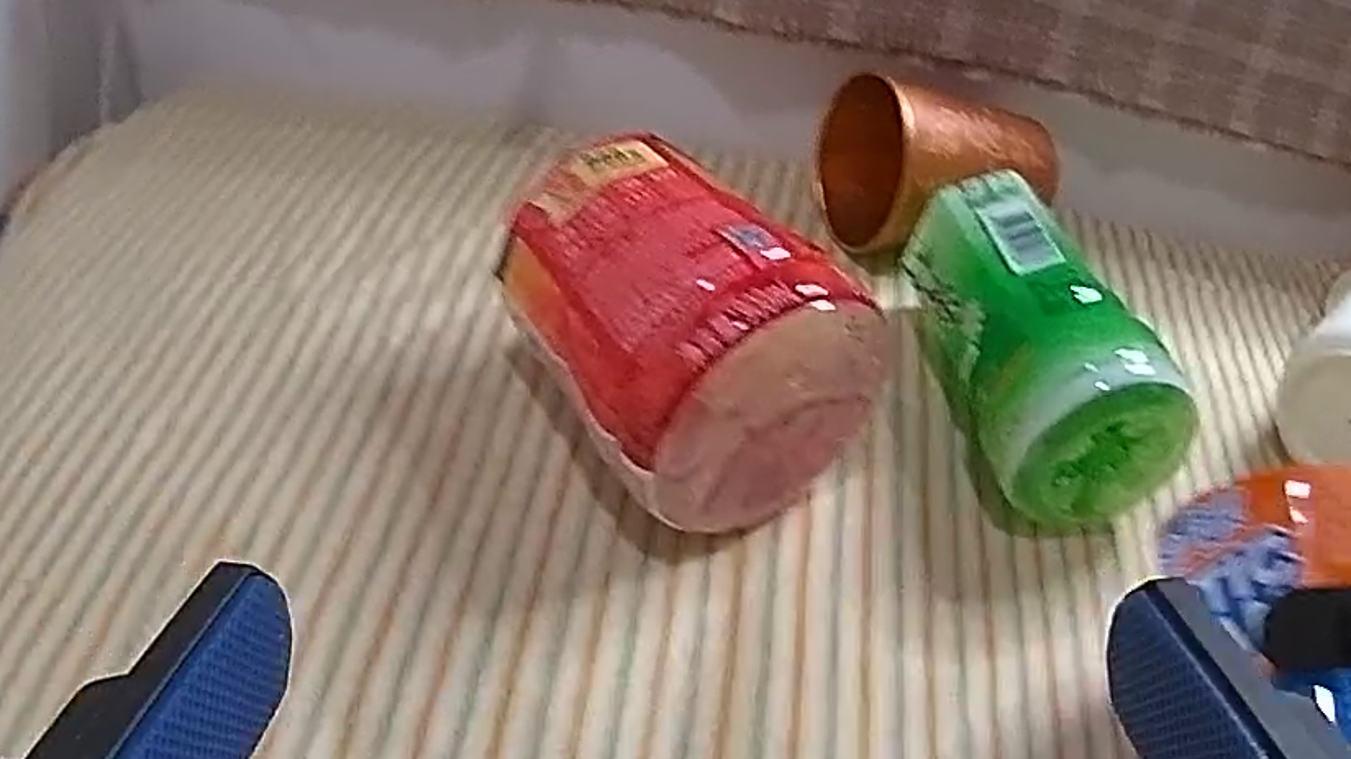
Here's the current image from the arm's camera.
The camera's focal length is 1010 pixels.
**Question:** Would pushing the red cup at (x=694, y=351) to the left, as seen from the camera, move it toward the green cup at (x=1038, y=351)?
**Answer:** no

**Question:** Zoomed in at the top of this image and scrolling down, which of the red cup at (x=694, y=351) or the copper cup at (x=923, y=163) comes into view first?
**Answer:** the copper cup

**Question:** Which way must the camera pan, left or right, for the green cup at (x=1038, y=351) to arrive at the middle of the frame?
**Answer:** right

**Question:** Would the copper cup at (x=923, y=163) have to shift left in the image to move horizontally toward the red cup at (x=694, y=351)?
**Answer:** yes

